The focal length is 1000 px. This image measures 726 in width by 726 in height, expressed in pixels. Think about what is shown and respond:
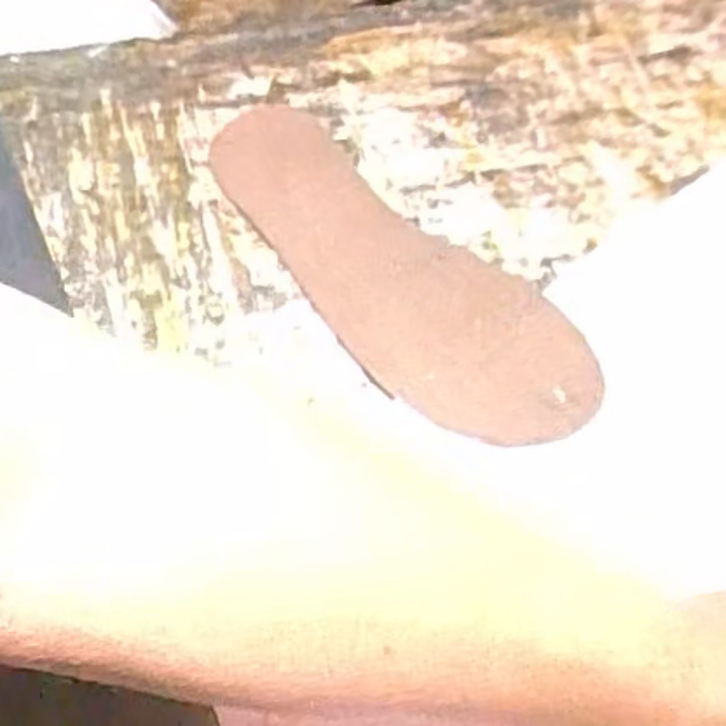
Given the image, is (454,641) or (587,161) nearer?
(454,641)

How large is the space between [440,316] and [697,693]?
24.5cm

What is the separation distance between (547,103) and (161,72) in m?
0.23

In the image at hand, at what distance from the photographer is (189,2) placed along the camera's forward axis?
64.1cm

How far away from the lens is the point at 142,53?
58.5 centimetres

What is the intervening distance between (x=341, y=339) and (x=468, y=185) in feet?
0.39

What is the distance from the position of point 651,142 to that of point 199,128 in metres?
0.26

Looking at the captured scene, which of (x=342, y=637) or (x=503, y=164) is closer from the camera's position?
(x=342, y=637)

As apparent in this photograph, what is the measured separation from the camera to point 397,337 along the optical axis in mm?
506

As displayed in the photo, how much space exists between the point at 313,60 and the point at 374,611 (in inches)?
16.33

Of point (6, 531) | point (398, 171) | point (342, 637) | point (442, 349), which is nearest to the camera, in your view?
point (6, 531)

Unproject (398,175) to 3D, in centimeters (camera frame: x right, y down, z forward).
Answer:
(2.0, -10.4, 55.6)

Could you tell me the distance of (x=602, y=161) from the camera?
1.869 ft

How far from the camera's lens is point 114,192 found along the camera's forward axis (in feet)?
1.78

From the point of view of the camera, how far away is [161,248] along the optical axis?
53.0cm

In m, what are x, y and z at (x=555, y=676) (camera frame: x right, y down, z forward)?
(0.055, 0.090, 0.287)

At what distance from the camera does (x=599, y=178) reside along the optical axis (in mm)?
564

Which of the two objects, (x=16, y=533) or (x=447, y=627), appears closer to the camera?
(x=16, y=533)

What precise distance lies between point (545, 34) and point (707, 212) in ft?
0.49

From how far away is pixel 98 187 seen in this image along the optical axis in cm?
54.2

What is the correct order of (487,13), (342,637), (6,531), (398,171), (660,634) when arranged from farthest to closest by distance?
(487,13) > (398,171) > (660,634) > (342,637) > (6,531)

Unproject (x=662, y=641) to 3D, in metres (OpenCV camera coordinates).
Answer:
(0.090, 0.084, 0.305)

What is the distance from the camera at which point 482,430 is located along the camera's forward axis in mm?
486
